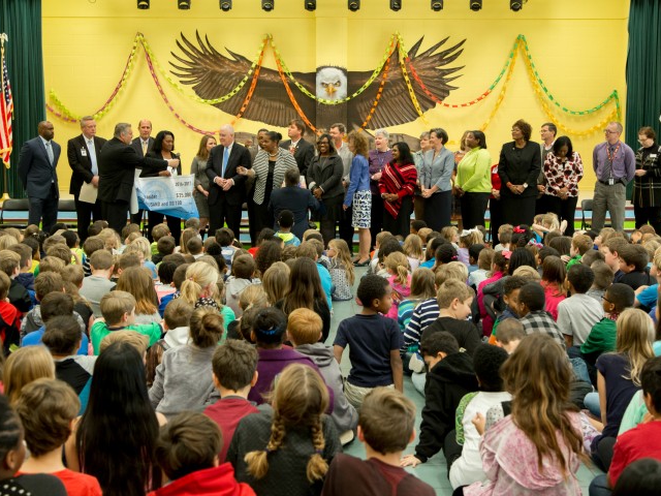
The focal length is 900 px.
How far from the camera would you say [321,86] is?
14.9 metres

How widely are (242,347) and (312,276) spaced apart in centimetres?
178

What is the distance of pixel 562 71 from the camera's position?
600 inches

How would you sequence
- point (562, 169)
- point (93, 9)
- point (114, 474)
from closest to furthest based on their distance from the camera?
point (114, 474) < point (562, 169) < point (93, 9)

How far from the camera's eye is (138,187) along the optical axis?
10.5 metres

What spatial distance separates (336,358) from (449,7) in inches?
441

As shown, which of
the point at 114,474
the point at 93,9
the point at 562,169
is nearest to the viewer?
the point at 114,474

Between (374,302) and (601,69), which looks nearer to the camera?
(374,302)

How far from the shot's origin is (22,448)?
2327 mm

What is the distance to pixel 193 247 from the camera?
7.61 metres

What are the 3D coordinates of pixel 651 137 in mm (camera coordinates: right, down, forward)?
(3977, -1364, 11164)

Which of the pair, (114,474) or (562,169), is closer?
(114,474)

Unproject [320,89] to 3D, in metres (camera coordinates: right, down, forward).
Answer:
(-0.16, -2.62, 14.87)

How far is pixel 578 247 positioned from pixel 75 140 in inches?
247

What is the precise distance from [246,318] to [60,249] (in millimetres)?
2755

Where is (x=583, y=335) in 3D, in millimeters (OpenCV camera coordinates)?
(1543, 533, 5497)

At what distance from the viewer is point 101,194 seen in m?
10.4

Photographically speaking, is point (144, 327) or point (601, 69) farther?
point (601, 69)

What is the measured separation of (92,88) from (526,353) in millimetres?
12848

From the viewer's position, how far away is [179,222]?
432 inches

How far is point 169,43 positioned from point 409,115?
4.19 m

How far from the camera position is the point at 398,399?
3064 mm

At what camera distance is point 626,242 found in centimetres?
689
